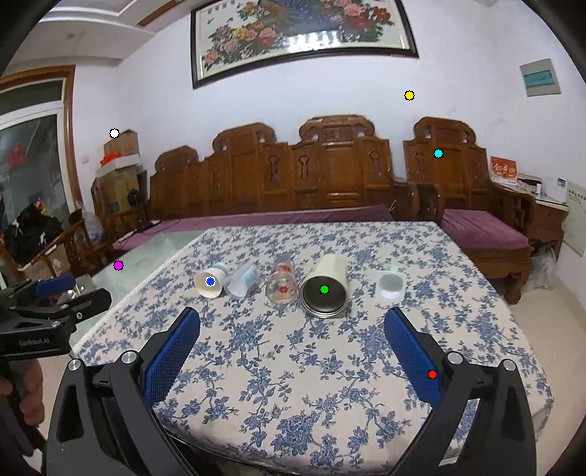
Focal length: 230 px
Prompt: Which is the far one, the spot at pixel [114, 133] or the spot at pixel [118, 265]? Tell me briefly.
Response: The more distant is the spot at pixel [114, 133].

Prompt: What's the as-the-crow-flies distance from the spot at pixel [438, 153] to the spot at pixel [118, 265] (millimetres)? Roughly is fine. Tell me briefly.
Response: Close to 1957 millimetres.

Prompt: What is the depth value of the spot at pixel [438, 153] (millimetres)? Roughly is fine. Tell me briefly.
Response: About 1218 millimetres.

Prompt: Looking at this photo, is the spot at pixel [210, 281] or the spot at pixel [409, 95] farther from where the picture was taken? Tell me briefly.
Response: The spot at pixel [409, 95], it's more distant.

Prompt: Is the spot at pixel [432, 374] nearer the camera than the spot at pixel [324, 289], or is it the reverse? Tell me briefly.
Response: The nearer one is the spot at pixel [432, 374].

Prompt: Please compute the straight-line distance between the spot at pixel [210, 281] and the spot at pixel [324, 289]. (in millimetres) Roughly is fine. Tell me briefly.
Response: ~264 millimetres

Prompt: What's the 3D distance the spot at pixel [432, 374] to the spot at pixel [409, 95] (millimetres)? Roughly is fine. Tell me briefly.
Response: roughly 1736 millimetres

